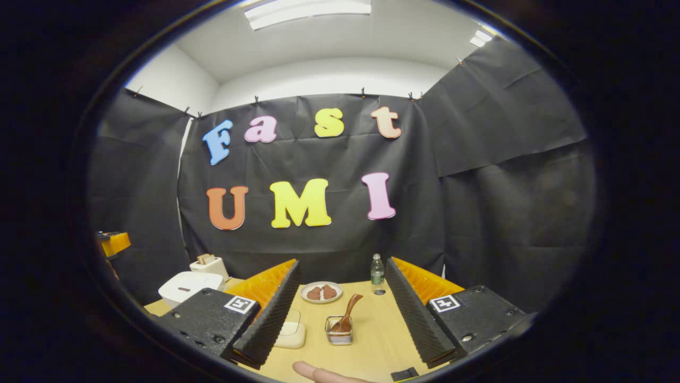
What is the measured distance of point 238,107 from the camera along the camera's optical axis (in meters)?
1.01

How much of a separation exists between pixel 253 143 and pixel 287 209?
1.851 feet

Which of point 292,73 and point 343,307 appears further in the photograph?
point 292,73

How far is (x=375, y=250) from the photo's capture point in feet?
3.12

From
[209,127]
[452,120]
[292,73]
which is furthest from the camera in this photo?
[292,73]

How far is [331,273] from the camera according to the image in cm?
91.5

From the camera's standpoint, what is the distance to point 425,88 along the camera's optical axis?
130.8 cm

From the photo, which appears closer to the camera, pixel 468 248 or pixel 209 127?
pixel 468 248

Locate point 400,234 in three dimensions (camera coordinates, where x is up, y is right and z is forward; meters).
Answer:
(-0.275, 0.356, 0.975)

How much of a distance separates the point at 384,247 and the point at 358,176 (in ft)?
1.66

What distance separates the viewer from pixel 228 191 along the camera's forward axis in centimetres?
92.7

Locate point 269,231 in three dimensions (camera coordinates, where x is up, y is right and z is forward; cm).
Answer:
(-24.3, -43.2, 92.9)

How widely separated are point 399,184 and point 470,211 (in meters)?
0.48

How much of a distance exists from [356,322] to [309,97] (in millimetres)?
1549

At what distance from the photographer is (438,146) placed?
1019mm

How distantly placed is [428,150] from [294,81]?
4.623 feet

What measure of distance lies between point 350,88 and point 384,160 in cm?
82.8

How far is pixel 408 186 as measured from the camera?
1.03m

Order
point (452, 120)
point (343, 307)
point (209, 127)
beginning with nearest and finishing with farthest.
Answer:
point (343, 307) → point (452, 120) → point (209, 127)

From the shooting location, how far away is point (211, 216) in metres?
0.88

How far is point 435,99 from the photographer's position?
0.95 m

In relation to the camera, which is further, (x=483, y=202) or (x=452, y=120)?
(x=452, y=120)

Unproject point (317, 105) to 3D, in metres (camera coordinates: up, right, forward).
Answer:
(0.758, -0.180, 1.105)
